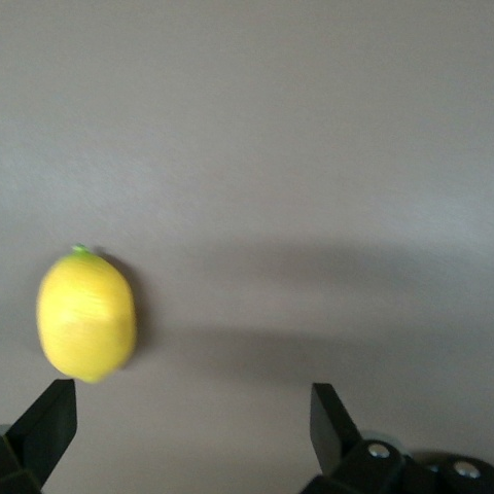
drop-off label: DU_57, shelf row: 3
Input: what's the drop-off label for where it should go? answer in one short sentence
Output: the drop-off label is DU_57.
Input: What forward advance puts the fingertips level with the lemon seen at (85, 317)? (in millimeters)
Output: The lemon seen at (85, 317): 96 mm.
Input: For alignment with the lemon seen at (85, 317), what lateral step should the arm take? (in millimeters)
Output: Should be 77 mm left.
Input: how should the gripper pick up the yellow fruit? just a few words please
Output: gently, around its middle
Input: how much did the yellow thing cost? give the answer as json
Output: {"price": null, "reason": "can't tell from the photo"}
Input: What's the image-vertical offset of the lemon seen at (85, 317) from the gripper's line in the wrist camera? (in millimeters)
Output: Target offset 11 mm up.
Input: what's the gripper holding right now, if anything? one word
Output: nothing
